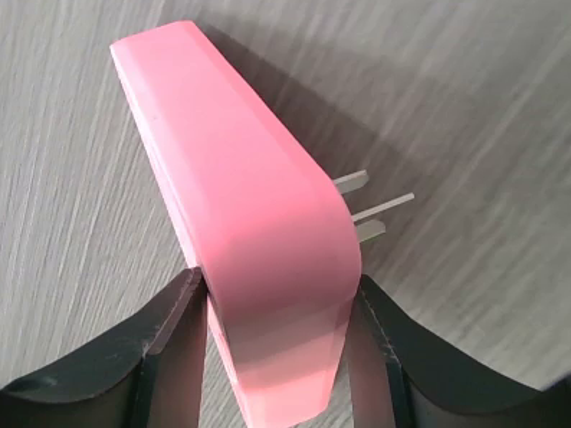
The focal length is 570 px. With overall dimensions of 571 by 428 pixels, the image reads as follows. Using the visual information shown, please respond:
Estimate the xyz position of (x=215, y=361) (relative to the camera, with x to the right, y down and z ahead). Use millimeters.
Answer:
(-32, 68, 257)

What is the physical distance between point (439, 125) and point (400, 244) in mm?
42

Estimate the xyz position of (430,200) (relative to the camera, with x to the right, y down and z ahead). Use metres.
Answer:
(0.046, -0.004, 0.178)

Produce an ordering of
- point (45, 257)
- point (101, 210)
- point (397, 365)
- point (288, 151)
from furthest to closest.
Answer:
point (45, 257) → point (101, 210) → point (288, 151) → point (397, 365)

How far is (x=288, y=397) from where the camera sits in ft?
0.528

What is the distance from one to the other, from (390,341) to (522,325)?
93mm

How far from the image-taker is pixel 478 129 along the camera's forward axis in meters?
0.163

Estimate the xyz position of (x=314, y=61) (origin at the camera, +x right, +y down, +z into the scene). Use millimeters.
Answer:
(10, -51, 188)

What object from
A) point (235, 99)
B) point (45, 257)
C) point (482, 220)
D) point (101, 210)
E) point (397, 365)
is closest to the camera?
point (397, 365)

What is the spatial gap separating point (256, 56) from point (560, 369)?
0.468 ft

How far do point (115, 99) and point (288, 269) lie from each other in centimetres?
16.8

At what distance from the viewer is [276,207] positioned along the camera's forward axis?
0.372 ft

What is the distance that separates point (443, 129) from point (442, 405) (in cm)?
12.0

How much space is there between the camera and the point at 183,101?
0.151 metres

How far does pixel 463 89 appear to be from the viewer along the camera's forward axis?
0.534ft

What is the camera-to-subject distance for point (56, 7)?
0.837ft

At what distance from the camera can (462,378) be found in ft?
0.259

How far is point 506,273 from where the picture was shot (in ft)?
0.557

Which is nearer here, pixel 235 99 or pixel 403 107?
pixel 235 99

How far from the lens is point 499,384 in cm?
7.7

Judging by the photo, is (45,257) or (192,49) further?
(45,257)

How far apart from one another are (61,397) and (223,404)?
8.12 inches
